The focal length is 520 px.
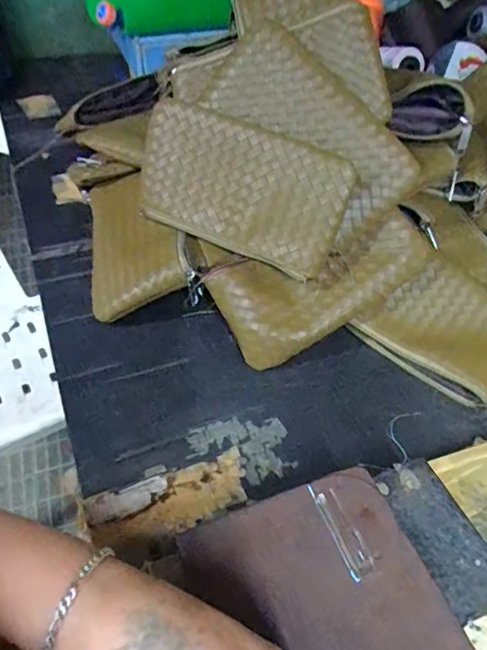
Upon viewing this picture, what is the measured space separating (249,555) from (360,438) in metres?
0.18

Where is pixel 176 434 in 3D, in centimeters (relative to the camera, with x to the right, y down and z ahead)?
(-5.8, 9.5, 45.1)

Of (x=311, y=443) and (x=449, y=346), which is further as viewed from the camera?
(x=449, y=346)

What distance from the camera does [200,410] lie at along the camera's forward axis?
46.7 cm

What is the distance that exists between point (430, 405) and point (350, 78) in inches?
12.25

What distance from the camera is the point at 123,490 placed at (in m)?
0.41

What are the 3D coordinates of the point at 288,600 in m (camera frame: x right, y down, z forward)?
(0.026, 0.158, 0.296)

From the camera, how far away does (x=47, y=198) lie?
0.68 metres

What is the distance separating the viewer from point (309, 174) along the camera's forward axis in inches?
17.43

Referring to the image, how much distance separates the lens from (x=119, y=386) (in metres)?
0.48

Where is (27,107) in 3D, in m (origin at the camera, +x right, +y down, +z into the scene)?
(-0.343, -0.344, 0.820)

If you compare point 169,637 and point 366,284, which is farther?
point 366,284

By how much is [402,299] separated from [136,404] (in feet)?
0.90

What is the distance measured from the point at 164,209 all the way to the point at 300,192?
0.14 meters

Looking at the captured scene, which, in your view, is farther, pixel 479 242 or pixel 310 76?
pixel 479 242

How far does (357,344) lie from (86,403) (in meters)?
0.27

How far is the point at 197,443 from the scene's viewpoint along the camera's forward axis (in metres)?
0.45

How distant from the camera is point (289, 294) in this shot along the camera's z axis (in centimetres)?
50.0

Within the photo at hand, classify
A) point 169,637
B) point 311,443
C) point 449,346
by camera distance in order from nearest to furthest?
1. point 169,637
2. point 311,443
3. point 449,346

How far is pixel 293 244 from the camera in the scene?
467 mm

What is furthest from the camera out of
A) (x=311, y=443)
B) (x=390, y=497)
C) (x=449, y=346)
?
(x=449, y=346)

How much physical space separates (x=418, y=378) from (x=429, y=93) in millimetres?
281

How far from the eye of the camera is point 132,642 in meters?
0.17
